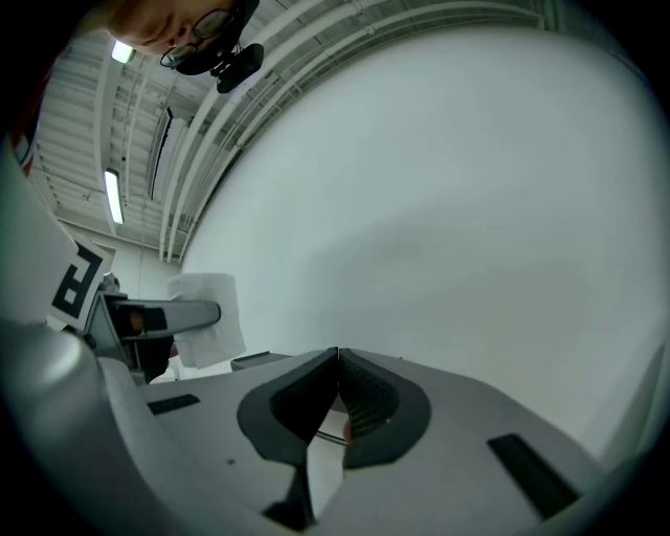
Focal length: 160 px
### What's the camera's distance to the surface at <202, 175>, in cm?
125.3

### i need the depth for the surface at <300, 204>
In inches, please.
14.9

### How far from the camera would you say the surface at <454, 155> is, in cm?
19.3

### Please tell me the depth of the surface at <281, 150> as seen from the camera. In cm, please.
59.9

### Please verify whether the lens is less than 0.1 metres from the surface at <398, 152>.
No.

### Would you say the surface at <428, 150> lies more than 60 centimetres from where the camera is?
No.

